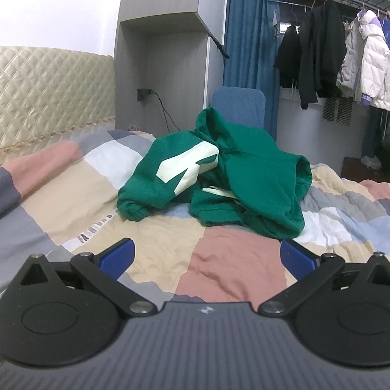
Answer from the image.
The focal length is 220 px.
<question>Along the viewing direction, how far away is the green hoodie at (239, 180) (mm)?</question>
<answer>About 571mm.</answer>
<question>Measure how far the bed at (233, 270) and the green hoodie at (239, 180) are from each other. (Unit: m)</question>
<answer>About 0.26m.</answer>
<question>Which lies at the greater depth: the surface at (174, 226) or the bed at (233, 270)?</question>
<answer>The surface at (174, 226) is farther.</answer>
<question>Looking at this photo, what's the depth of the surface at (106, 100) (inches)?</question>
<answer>Somewhere near 43in.</answer>
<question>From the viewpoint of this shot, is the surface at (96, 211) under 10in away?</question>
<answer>no</answer>
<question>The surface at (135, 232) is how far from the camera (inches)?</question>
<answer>Roughly 18in.</answer>
